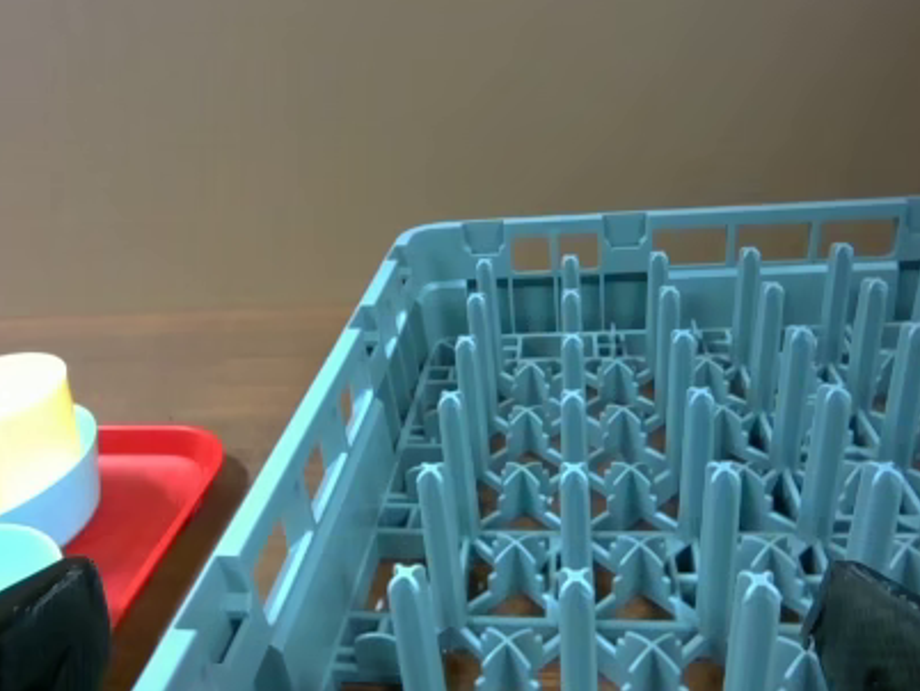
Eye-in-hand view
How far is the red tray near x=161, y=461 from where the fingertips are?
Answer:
0.405 meters away.
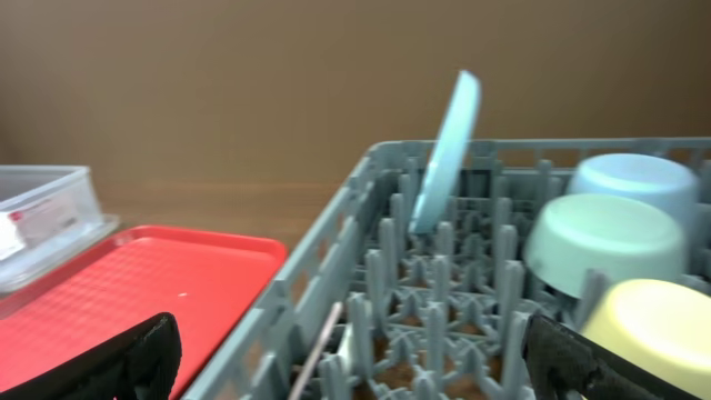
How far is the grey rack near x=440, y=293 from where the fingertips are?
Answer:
0.213 meters away.
